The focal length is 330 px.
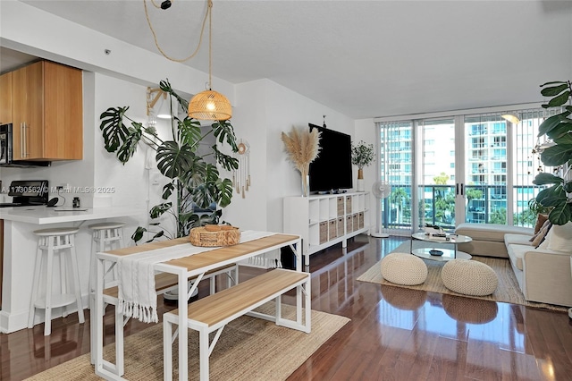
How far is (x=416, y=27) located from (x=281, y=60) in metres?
1.47

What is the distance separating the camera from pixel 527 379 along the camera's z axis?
1.95 meters

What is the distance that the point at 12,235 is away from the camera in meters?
2.68

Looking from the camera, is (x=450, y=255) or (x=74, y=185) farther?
(x=450, y=255)

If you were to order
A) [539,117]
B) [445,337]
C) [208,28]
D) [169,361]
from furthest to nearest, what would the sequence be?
[539,117] > [208,28] > [445,337] > [169,361]

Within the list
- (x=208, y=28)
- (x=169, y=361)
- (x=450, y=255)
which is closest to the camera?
(x=169, y=361)

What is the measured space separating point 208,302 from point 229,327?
0.76 m

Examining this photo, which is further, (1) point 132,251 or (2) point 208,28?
(2) point 208,28

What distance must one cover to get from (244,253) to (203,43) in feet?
7.71

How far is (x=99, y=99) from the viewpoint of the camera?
3.27 meters

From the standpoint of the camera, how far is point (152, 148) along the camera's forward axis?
3.81 metres

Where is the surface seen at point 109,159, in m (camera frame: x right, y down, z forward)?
(-1.82, -0.32, 3.37)

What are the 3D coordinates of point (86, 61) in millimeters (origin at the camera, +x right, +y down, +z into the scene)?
(-1811, -1171, 2973)

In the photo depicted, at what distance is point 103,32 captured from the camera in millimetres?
3062

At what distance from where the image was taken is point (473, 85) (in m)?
4.85

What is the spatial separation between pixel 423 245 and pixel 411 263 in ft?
7.50

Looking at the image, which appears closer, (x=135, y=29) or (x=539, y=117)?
(x=135, y=29)

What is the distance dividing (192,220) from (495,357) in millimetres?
2728

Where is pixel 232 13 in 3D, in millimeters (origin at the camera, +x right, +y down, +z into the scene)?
(-448, -1486, 2760)

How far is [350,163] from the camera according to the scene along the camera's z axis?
678 centimetres

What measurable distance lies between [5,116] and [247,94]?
9.02ft

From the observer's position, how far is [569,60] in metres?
3.84

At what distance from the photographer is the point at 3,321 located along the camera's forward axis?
2.63m
